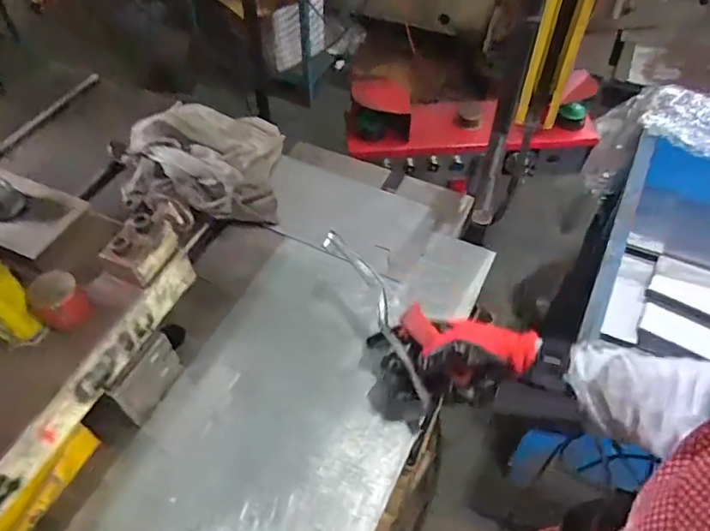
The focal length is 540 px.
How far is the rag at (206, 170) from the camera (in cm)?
75.2
